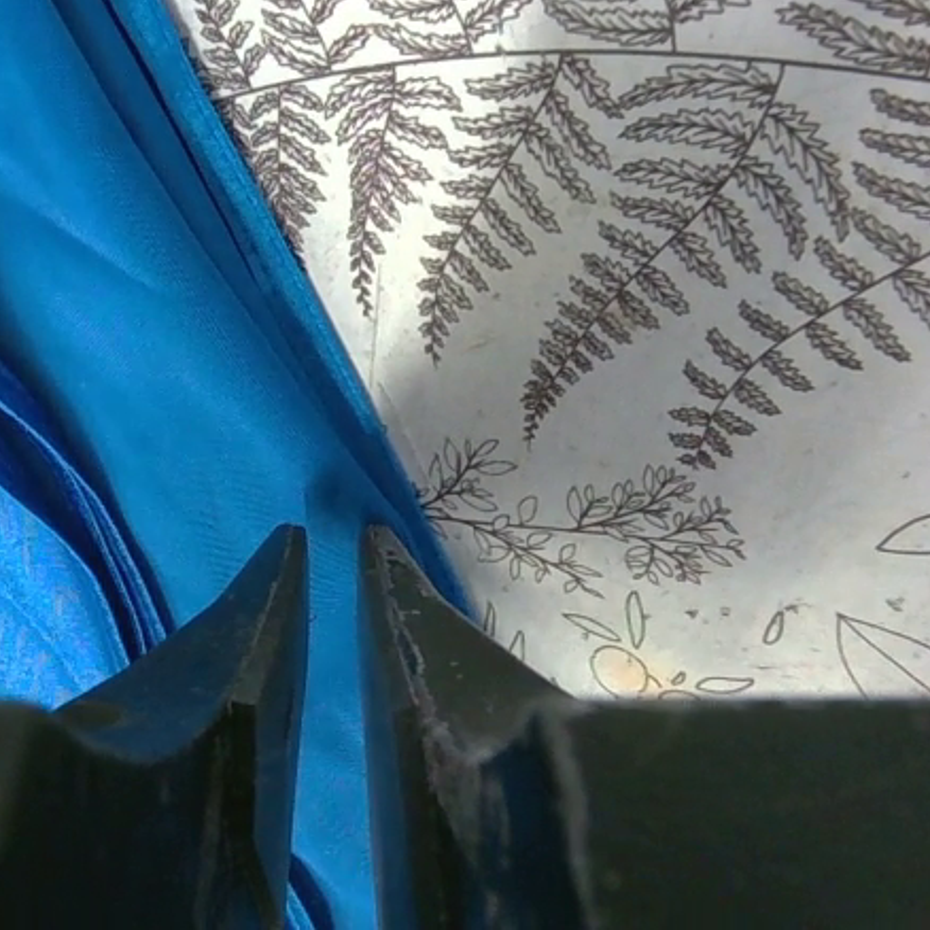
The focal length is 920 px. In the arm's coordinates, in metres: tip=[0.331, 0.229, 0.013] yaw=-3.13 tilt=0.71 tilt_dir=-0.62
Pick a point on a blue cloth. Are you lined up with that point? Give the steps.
Blue cloth: pixel (24, 298)
Going straight down, the gripper lands at: (344, 532)
Offset right in the image ≈ -0.074 m
Offset up in the image ≈ 0.027 m
Image right, in the arm's axes = (cos(yaw), sin(yaw)) = (cos(-3.13), sin(-3.13)) = (-1.000, -0.012)
Image up, in the arm's axes = (-sin(yaw), cos(yaw)) = (0.012, -1.000)
Move = offset right * image right + offset up * image up = -0.074 * (-1.000, -0.012) + 0.027 * (0.012, -1.000) = (0.074, -0.026) m
Goal = tip + move = (0.331, 0.229) + (0.074, -0.026) = (0.405, 0.203) m
Distance to move = sqrt(0.074^2 + (-0.026)^2) = 0.078 m
Lined up (within 0.02 m)? 0.078 >= 0.02, so no
